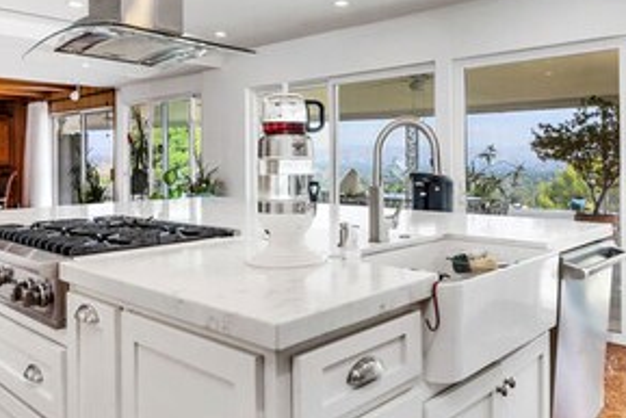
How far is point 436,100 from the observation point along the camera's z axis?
4.42 meters

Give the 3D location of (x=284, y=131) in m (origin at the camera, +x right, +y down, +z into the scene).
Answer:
(-0.07, -0.20, 1.42)

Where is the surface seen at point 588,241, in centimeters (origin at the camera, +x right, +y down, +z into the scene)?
(106, 12, 215)

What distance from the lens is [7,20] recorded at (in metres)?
4.85

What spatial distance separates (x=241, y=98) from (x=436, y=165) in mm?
4683

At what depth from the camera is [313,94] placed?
5.78m

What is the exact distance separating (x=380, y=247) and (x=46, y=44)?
62.7 inches

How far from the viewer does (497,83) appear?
4.17m

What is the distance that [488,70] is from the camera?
166 inches

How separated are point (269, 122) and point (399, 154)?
12.5 feet

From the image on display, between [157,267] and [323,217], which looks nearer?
[157,267]

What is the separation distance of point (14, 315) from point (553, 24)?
351cm

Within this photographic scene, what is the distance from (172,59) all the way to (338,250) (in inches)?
55.6

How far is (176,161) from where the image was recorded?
7314 millimetres

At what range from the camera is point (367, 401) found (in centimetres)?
122

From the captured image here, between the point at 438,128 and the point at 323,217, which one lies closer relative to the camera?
the point at 323,217

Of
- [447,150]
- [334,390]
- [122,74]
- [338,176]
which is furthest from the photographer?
[122,74]

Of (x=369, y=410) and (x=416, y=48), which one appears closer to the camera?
(x=369, y=410)

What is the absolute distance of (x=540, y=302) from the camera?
1.74m

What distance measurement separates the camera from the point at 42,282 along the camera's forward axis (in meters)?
1.63

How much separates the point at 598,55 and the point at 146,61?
2.84 meters

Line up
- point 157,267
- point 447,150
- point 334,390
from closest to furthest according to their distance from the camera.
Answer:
point 334,390 → point 157,267 → point 447,150

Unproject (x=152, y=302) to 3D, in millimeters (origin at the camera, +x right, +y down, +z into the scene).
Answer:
(-334, 190, 1252)
